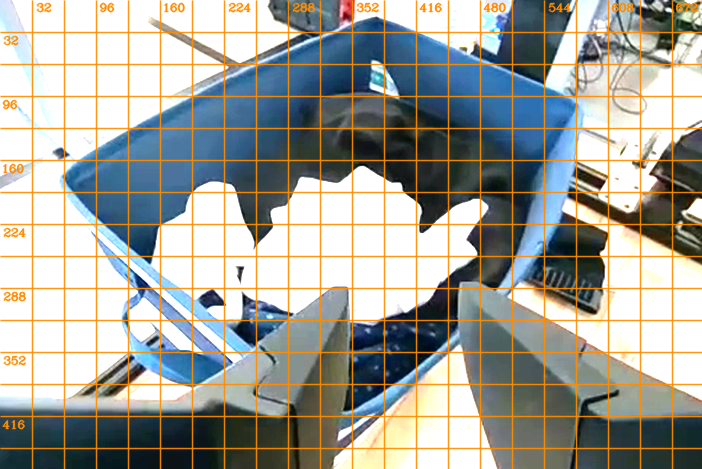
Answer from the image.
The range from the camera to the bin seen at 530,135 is 446 mm.
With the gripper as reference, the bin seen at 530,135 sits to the right.
